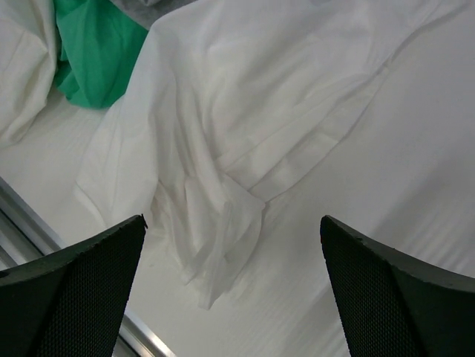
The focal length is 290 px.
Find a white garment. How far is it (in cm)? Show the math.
Position in the image: (246, 88)
Edges: (167, 16), (329, 150)
Span in the image = √((329 - 167)² + (150 - 16)²) = 210 px
Physical span ≈ 16.7 cm
Depth = focal length × physical span / span in the image = 290 × 16.7 / 210 = 23.1 cm
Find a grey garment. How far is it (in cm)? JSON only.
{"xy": [144, 14], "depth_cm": 23.6}
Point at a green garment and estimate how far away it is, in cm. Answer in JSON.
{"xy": [102, 41], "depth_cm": 24.5}
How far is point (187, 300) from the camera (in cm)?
25.7
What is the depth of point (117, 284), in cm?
11.8
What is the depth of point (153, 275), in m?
0.266
